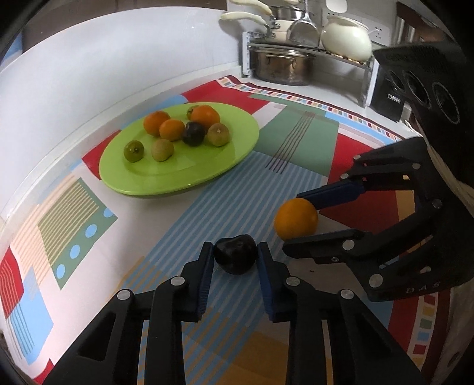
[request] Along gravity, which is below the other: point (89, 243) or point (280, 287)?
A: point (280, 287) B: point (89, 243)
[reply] B
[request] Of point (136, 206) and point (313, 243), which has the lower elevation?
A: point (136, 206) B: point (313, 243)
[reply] A
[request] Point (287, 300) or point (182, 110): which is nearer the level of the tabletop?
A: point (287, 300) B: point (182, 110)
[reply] B
